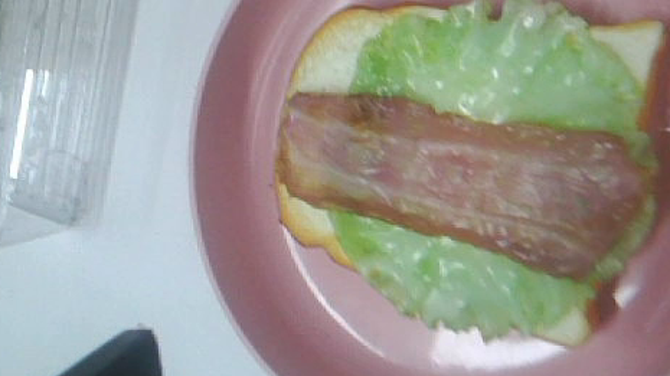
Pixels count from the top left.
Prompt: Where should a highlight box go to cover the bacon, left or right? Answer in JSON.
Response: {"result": "right"}

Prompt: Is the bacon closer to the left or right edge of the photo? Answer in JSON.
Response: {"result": "right"}

